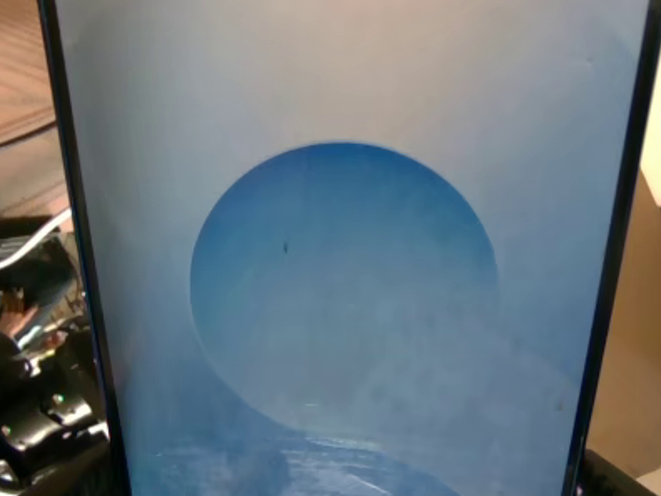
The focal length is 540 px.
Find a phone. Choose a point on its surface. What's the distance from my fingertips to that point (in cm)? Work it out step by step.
Where the fingertips would meet: pixel (344, 477), depth ≈ 9.5 cm
Phone: pixel (354, 147), depth ≈ 7.1 cm
Ahead = object depth - fingertip depth = 7.1 - 9.5 = -2.4 cm
Right of the fingertips ≈ 0.2 cm
Down from the fingertips ≈ -5.2 cm
Distance = √(ahead² + right² + down²) = √((-2.4)² + 0.2² + (-5.2)²) = 5.7 cm
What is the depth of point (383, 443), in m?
0.084
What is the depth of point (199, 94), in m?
0.069
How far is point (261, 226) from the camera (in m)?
0.074
